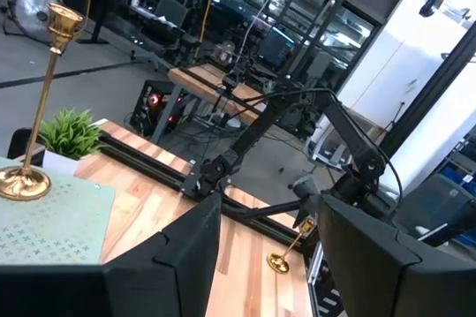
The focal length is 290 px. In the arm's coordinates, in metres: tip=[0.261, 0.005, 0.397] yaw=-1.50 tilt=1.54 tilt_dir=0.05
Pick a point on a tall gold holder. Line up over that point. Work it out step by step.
Tall gold holder: at (19, 184)
Where the gripper would land: below the image
Offset right in the image ≈ -0.229 m
Offset up in the image ≈ 0.240 m
Image right, in the arm's axes = (cos(yaw), sin(yaw)) = (cos(-1.50), sin(-1.50)) = (0.071, -0.997)
Image up, in the arm's axes = (-sin(yaw), cos(yaw)) = (0.997, 0.071)
Move = offset right × image right + offset up × image up = -0.229 × (0.071, -0.997) + 0.240 × (0.997, 0.071) = (0.223, 0.245) m
Goal = tip + move = (0.261, 0.005) + (0.223, 0.245) = (0.484, 0.250) m
Length of the move = √(0.223² + 0.245²) = 0.331 m
Lined up before the move (within 0.02 m)? 0.331 ≥ 0.02, so no
